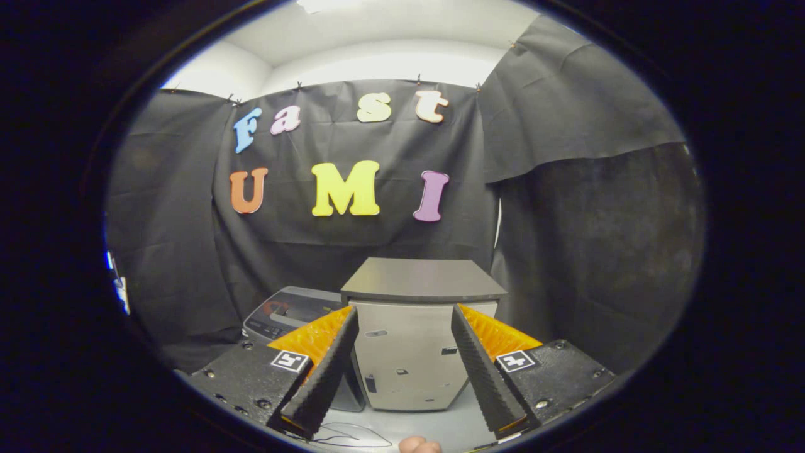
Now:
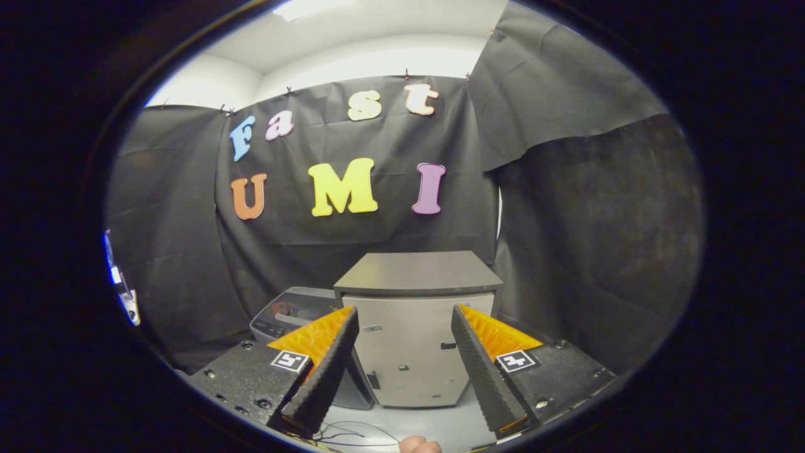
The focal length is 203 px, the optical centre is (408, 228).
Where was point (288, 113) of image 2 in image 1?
[296, 109]
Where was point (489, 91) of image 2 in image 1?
[501, 104]
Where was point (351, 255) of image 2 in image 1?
[349, 257]
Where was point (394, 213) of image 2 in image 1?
[394, 218]
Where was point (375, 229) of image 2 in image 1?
[374, 233]
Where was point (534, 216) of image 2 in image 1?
[534, 228]
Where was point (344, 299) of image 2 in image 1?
[351, 303]
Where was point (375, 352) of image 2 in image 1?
[375, 356]
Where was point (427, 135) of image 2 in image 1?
[434, 143]
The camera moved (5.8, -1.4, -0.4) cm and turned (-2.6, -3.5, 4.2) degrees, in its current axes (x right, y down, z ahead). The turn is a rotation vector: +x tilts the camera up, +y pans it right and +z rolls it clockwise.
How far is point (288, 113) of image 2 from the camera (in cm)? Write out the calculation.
Match in image 1: (296, 109)
Lens distortion: too large to triangulate
Estimated depth ≈ 92.5 cm
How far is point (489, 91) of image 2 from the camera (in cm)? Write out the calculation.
Match in image 1: (501, 104)
Lens distortion: too large to triangulate
Estimated depth ≈ 70.1 cm
